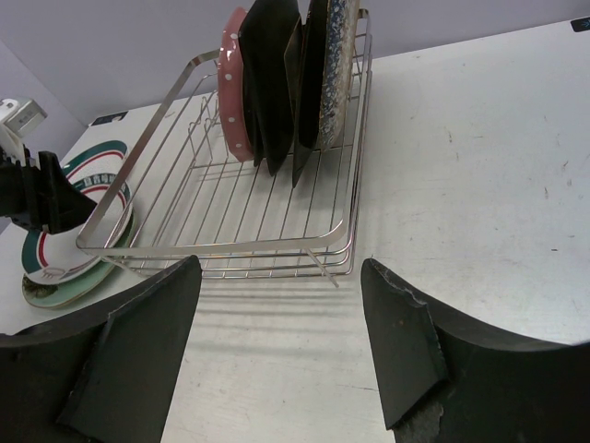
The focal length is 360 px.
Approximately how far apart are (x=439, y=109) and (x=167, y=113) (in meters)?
0.558

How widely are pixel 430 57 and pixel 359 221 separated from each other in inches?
13.34

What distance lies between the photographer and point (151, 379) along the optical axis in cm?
10.1

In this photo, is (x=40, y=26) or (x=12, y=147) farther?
(x=40, y=26)

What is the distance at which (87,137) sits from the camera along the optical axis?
2.803ft

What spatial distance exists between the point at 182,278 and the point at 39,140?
0.921 metres

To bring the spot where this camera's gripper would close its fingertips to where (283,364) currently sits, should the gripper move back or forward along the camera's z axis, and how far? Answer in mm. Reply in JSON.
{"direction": "forward", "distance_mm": 201}

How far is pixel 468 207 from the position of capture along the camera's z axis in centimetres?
38.6

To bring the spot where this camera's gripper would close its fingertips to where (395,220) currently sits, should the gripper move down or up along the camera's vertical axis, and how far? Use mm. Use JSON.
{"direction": "up", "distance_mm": 24}

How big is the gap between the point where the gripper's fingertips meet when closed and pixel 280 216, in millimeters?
323

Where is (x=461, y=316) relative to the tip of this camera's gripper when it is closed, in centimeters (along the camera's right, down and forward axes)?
(4.7, 0.5, -6.1)

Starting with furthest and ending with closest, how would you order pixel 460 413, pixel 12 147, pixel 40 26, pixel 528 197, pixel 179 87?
pixel 40 26
pixel 179 87
pixel 12 147
pixel 528 197
pixel 460 413

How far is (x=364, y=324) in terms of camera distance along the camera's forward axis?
347mm

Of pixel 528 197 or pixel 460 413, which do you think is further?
pixel 528 197

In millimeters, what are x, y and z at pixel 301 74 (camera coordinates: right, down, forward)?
(6, -137, 323)

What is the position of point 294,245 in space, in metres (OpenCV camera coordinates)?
(-0.001, 0.015, 0.293)

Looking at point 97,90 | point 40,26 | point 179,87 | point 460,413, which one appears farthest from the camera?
point 97,90

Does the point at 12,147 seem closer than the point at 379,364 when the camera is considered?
No

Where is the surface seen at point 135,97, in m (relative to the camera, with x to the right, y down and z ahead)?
(-0.371, -0.302, 0.835)

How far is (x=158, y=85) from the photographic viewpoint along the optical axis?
2.611 ft

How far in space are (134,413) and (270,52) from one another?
35.9 centimetres

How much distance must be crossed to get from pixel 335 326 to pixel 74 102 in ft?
2.892

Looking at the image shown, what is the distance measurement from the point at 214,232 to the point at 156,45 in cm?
46.1

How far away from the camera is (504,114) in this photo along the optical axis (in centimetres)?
44.9

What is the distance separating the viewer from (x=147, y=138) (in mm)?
507

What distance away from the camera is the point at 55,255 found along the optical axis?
21.88 inches

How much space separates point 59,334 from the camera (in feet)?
0.228
